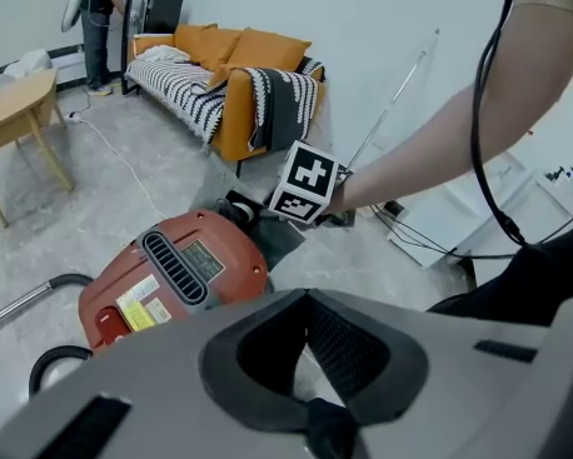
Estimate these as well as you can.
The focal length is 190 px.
**How far away from the viewer does the orange sofa at (234, 86) sit? Answer in metres. Answer in JSON.**
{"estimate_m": 0.569}

**How far off is the striped throw at (192, 79) from whoever took this picture? Answer in metres. Answer in JSON.**
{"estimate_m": 0.783}

**Please tell me the depth of the spot at pixel (384, 297) as seen from the camera. Answer in metres. Answer in JSON.**
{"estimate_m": 0.796}

